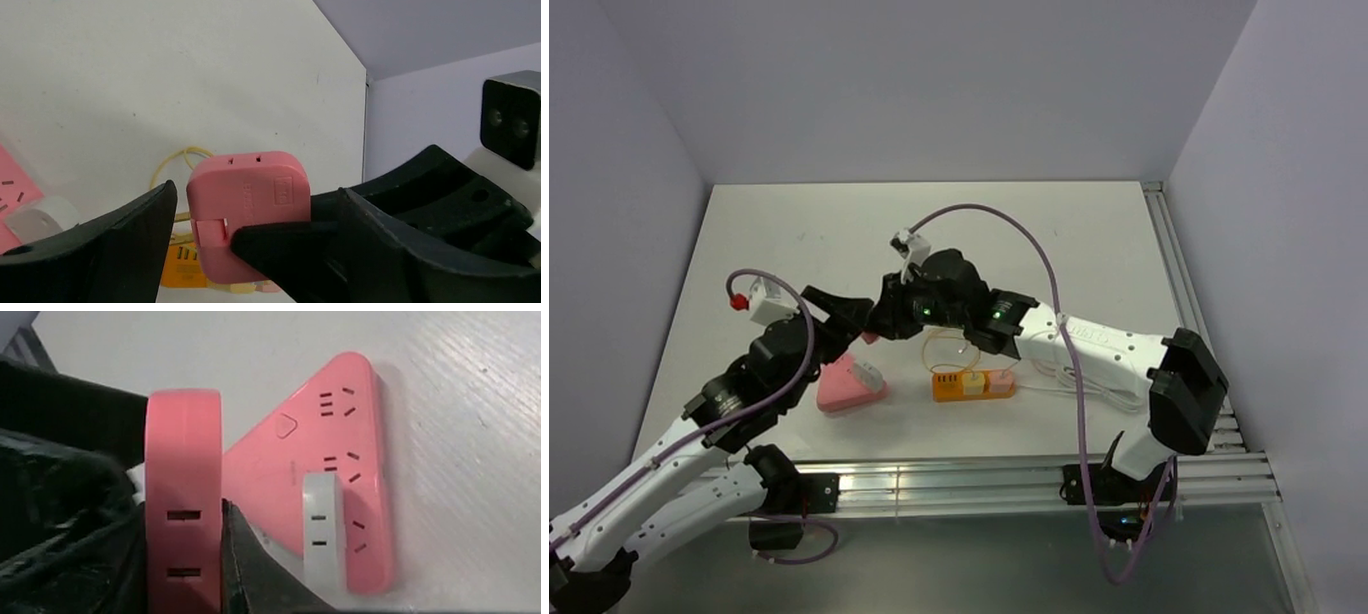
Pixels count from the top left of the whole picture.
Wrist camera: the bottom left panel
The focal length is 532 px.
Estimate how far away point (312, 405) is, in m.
0.34
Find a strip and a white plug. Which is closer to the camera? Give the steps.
Strip: pixel (353, 452), depth: about 32.5 cm
White plug: pixel (323, 533), depth: about 26.6 cm
Comparison: 26.6 < 32.5
Closer to the camera: white plug
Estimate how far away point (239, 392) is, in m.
0.42
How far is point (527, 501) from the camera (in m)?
0.29
